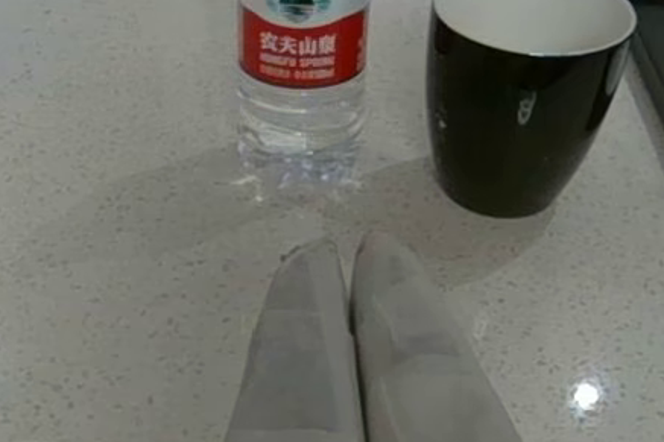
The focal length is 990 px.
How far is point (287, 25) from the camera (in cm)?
44.5
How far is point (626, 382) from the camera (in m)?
0.413
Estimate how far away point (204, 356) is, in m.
0.420
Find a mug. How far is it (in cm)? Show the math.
Pixel: (528, 25)
Edges: (427, 87), (611, 99)
Span in pixels = √((611 − 427)² + (99 − 87)²) = 184 px
Actual span ≈ 8.2 cm
Distance from the camera = focal length × actual span ÷ span in pixels = 990 × 8.2 ÷ 184 = 44.1 cm
